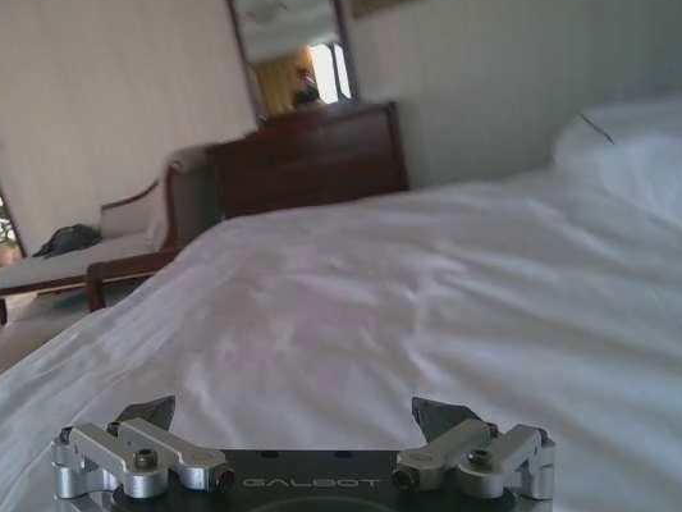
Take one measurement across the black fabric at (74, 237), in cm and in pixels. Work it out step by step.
Real span ≈ 42.0 cm
Edges: (43, 245), (98, 232)
Span in pixels = √((98 − 43)² + (245 − 232)²) = 57 px
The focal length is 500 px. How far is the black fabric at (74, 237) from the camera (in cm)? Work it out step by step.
Depth = focal length × real span / span in pixels = 500 × 42.0 / 57 = 368.4 cm
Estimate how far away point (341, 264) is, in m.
0.929
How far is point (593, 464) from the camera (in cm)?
36.2
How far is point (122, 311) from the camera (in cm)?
104.8
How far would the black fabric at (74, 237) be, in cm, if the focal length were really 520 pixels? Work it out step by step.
Depth = focal length × real span / span in pixels = 520 × 42.0 / 57 = 383.2 cm
